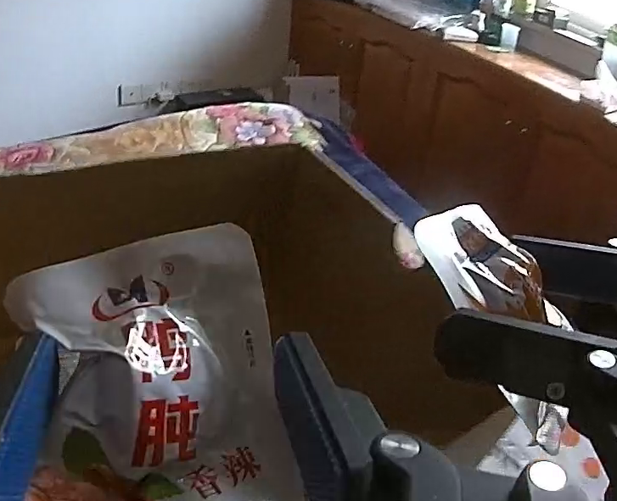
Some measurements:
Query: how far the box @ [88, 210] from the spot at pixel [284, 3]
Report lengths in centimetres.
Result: Around 199.2 centimeters, point to point.
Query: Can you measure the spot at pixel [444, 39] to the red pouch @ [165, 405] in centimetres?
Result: About 159.6 centimeters.
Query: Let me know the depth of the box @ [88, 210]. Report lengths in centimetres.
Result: It's roughly 29.5 centimeters from the lens.
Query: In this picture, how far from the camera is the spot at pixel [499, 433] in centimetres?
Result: Estimated at 21.8 centimeters.
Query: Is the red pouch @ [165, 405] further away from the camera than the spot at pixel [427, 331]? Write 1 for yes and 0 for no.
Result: 0
